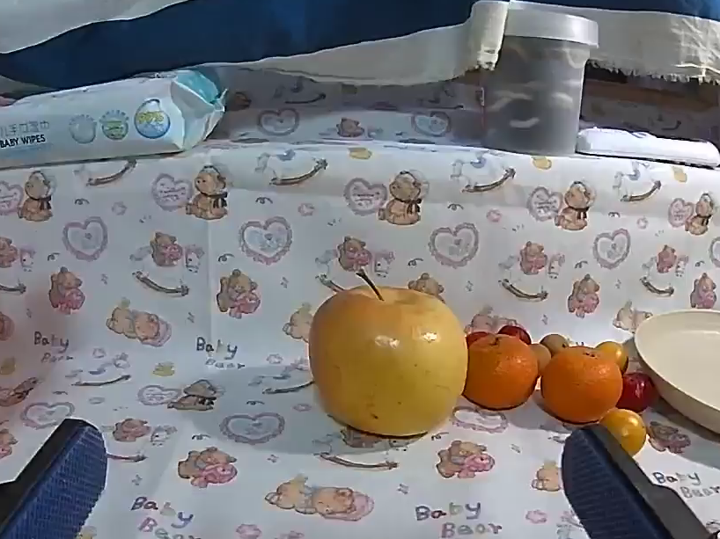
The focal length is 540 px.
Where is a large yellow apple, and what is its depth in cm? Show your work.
Pixel: (388, 357)
Opposite edges: (308, 354), (465, 368)
Apparent size = sqrt((465 - 308)**2 + (368 - 354)**2) = 158 px
Real size ~ 8.5 cm
Depth = focal length * real size / apparent size = 540 * 8.5 / 158 = 29.1 cm
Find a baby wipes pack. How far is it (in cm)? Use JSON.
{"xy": [173, 111], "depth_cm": 33.9}
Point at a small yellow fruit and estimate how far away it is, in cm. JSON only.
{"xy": [628, 428], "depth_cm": 24.6}
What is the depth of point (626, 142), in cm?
38.3
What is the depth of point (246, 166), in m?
0.356
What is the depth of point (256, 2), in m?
0.348
